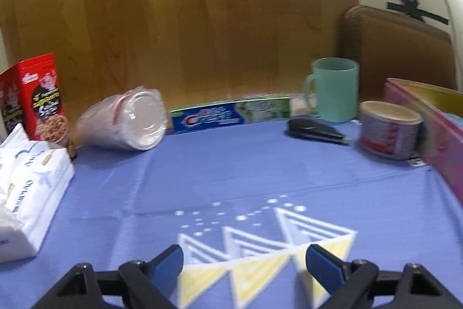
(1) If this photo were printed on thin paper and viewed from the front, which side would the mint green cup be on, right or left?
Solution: Right.
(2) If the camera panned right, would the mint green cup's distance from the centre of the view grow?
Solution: No.
